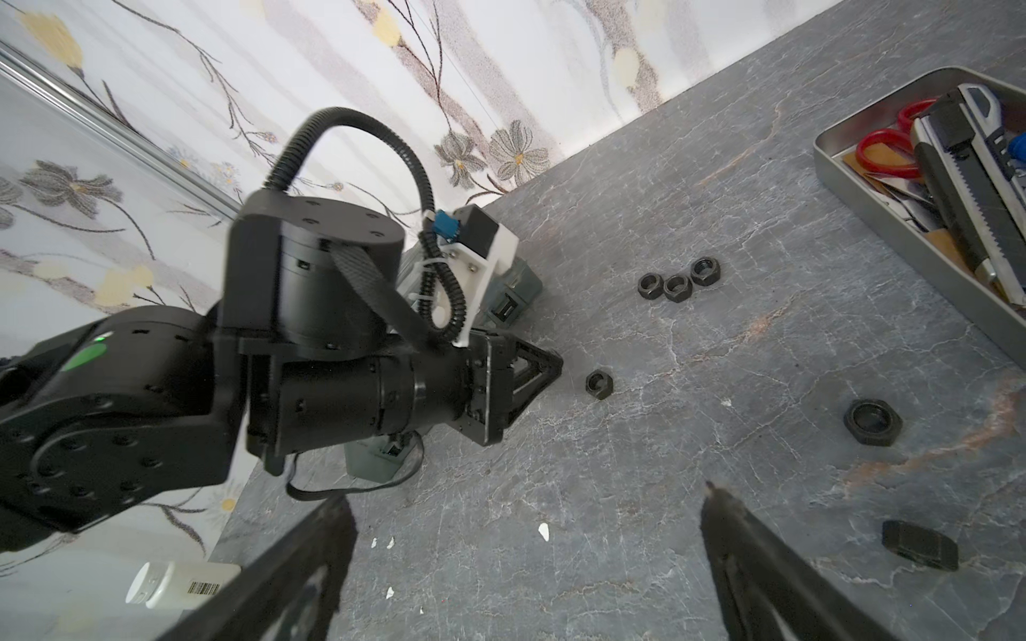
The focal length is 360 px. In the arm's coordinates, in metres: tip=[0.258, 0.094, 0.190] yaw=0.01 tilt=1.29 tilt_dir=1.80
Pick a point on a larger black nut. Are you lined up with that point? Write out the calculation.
Larger black nut: at (872, 422)
Spot straight below the gripper: (721, 593)
Offset right in the picture ≈ 0.105 m
Offset up in the picture ≈ 0.062 m
Picture right, in the arm's axes = (cos(yaw), sin(yaw)) = (cos(0.01), sin(0.01)) = (1.000, 0.010)
Picture up, in the arm's axes = (-sin(yaw), cos(yaw)) = (-0.010, 1.000)
Move = offset right × picture right + offset up × picture up = 0.105 × (1.000, 0.010) + 0.062 × (-0.010, 1.000) = (0.104, 0.063) m
Target = tip + move = (0.258, 0.094) + (0.104, 0.063) = (0.362, 0.157) m
Length of the move = √(0.104² + 0.063²) = 0.122 m
Lined up (within 0.02 m)? 0.122 ≥ 0.02, so no
